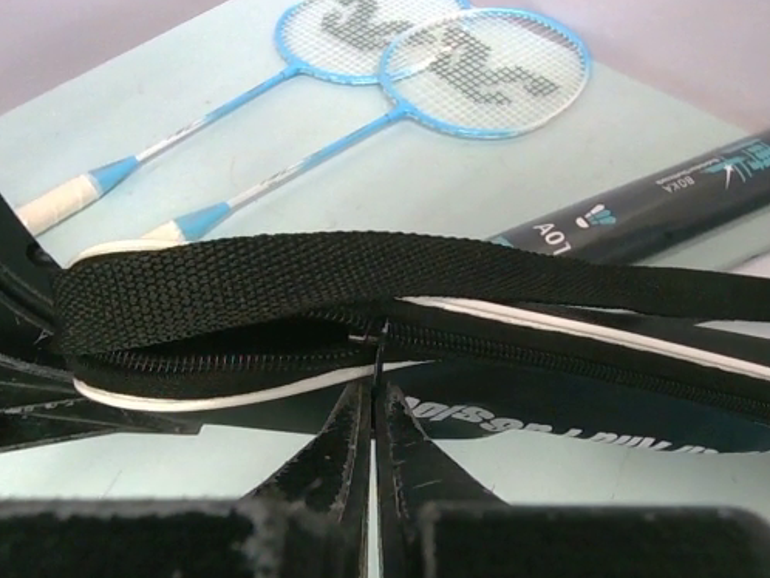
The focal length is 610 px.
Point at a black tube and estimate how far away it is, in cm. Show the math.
Pixel: (626, 224)
Endpoints: (669, 168), (695, 236)
Apparent size = √((695 - 669)² + (236 - 168)²) = 73 px
Real size ≈ 5.7 cm
Distance from the camera = focal length · real size / apparent size = 610 · 5.7 / 73 = 47.6 cm
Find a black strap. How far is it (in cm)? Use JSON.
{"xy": [135, 299], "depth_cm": 12.6}
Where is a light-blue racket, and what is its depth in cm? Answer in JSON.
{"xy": [331, 39], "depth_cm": 67.8}
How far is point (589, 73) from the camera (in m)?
0.644
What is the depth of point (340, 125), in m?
0.596
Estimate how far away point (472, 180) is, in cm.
55.4
